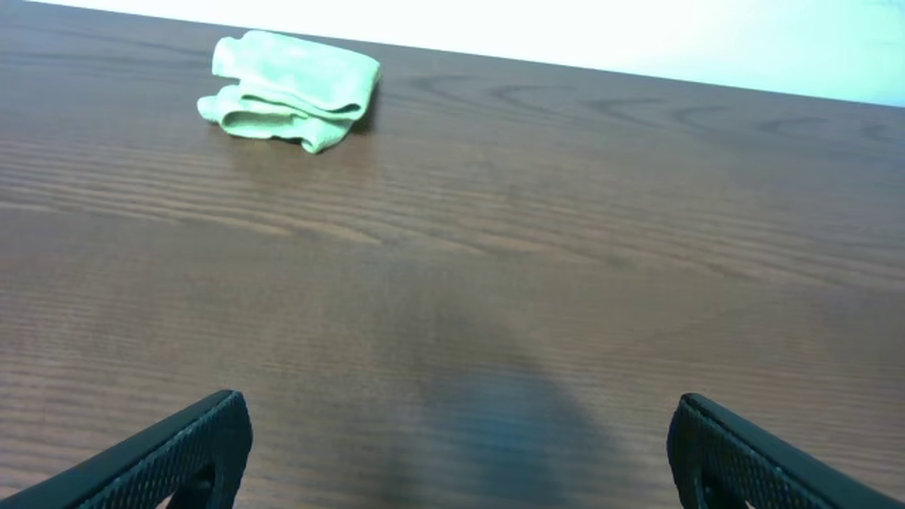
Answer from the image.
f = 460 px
Moving straight along its axis, the tool tip reaches the level of the cloth located at (300, 96) after 32.0 cm.
Compared with the fingertips, the cloth located at (300, 96) sits off to the side by 12.7 cm left.
